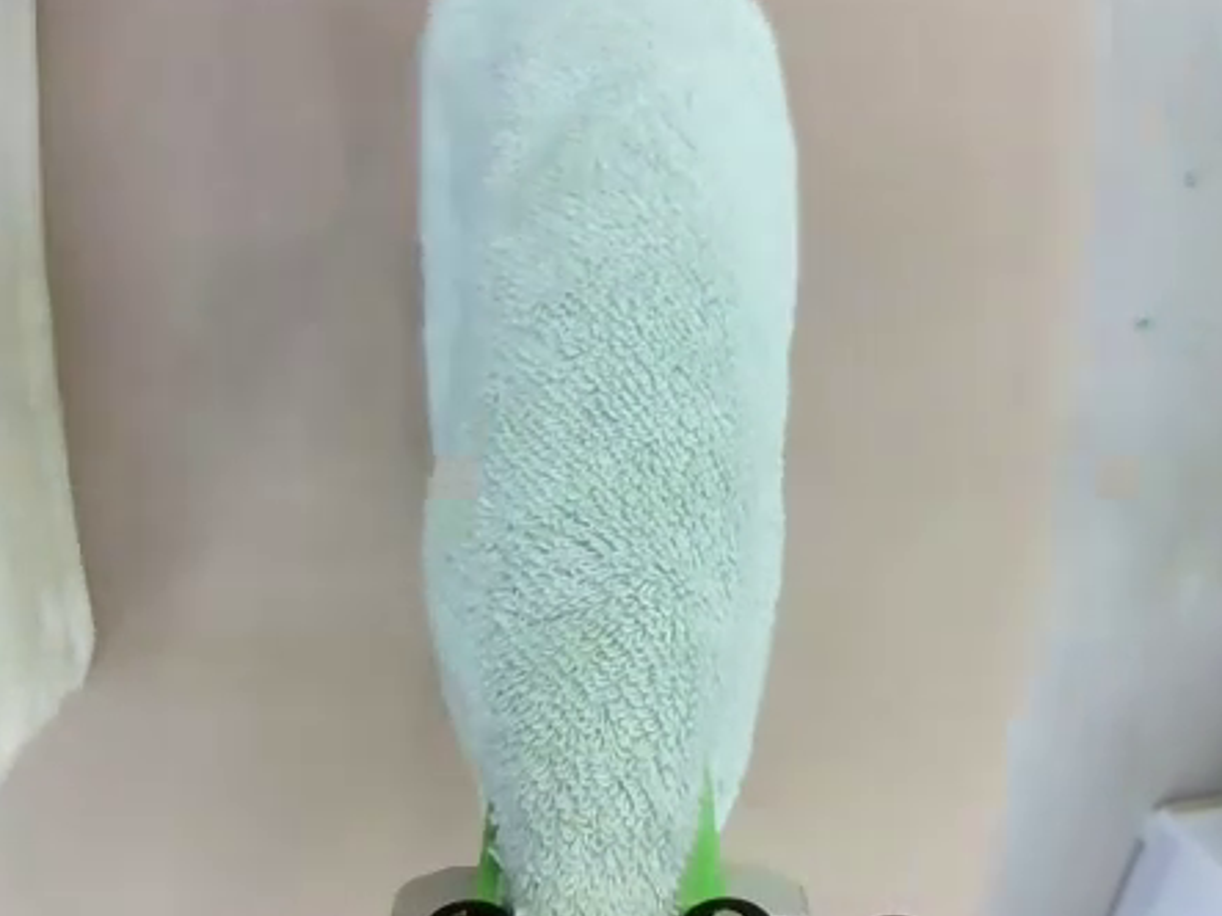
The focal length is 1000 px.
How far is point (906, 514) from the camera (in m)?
0.358
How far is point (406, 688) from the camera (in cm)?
34.8
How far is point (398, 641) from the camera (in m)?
0.341
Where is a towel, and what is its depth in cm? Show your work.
Position in the image: (605, 139)
Endpoints: (426, 535), (782, 535)
Size in pixels = 782 - 426 = 356 px
Actual size ≈ 5.0 cm
Depth = focal length × actual size / size in pixels = 1000 × 5.0 / 356 = 14.0 cm
